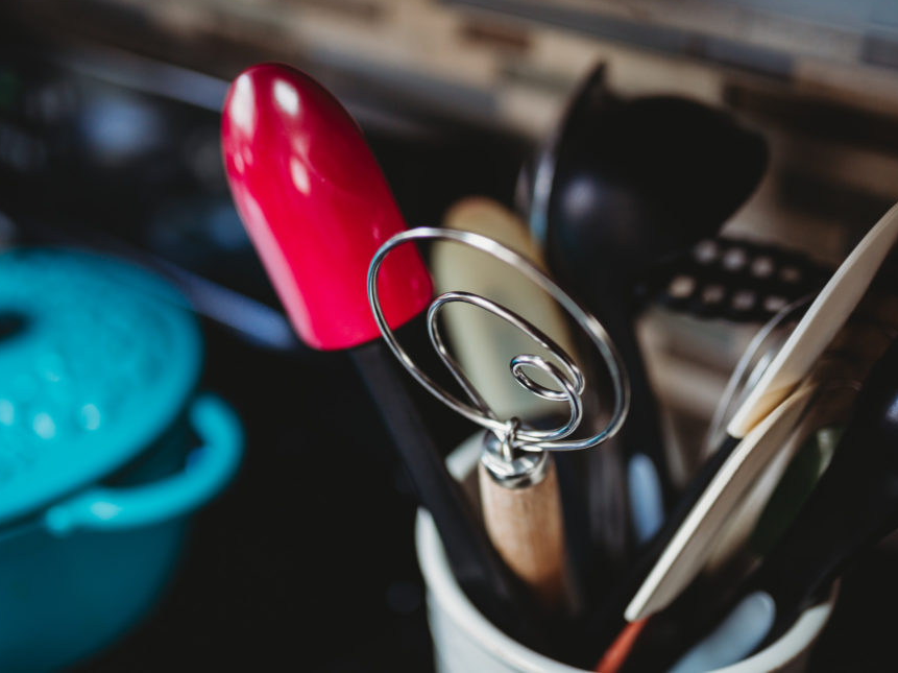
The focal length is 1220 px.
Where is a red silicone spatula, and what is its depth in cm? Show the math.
Pixel: (329, 273)
Endpoints: (251, 68), (533, 645)
Span in the image = sqrt((533 - 251)**2 + (645 - 68)**2) = 642 px
Physical span ~ 19.9 cm
Distance from the camera = focal length * physical span / span in the image = 1220 * 19.9 / 642 = 37.8 cm
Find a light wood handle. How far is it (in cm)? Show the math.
Pixel: (529, 533)
Endpoints: (481, 465), (560, 609)
Span in the image = sqrt((560 - 481)**2 + (609 - 465)**2) = 164 px
Physical span ~ 5.4 cm
Distance from the camera = focal length * physical span / span in the image = 1220 * 5.4 / 164 = 40.2 cm
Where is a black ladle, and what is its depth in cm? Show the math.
Pixel: (635, 214)
Endpoints: (597, 463), (648, 98)
Span in the image = sqrt((648 - 597)**2 + (463 - 98)**2) = 369 px
Physical span ~ 13.2 cm
Distance from the camera = focal length * physical span / span in the image = 1220 * 13.2 / 369 = 43.6 cm
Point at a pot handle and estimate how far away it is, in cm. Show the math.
Pixel: (165, 490)
Endpoints: (61, 535), (242, 433)
Span in the image = sqrt((242 - 61)**2 + (535 - 433)**2) = 208 px
Physical span ~ 8.2 cm
Distance from the camera = focal length * physical span / span in the image = 1220 * 8.2 / 208 = 48.1 cm
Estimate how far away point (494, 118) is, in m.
0.593
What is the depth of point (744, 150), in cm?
42.6
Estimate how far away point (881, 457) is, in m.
0.363
